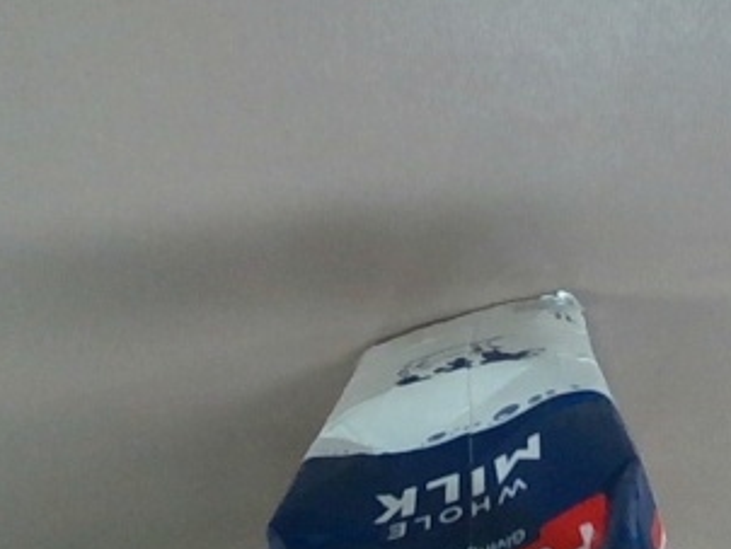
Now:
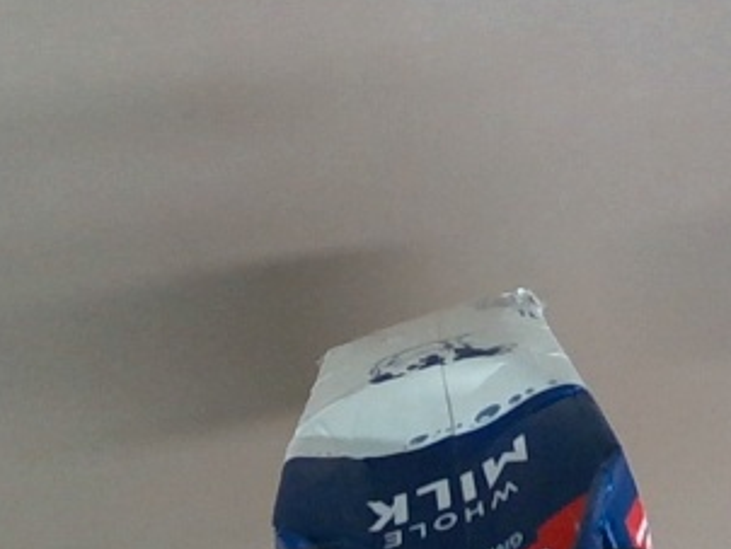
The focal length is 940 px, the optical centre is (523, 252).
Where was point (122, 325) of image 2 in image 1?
out of view
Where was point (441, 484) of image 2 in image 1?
moved
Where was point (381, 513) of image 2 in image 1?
moved
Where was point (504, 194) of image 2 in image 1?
[118, 483]
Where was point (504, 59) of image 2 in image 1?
[100, 276]
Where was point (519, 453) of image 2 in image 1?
moved
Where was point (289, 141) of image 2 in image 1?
out of view
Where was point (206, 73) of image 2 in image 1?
out of view
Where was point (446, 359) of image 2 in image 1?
moved
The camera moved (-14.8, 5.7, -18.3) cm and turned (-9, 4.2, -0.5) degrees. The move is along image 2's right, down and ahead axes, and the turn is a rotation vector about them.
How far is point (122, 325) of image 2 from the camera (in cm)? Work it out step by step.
Same point in image 1: out of view, so can't triangulate
Depth by eye ~ 48.9 cm
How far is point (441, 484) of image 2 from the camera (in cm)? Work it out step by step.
Same point in image 1: it moved, so can't triangulate
Depth by eye ~ 15.7 cm
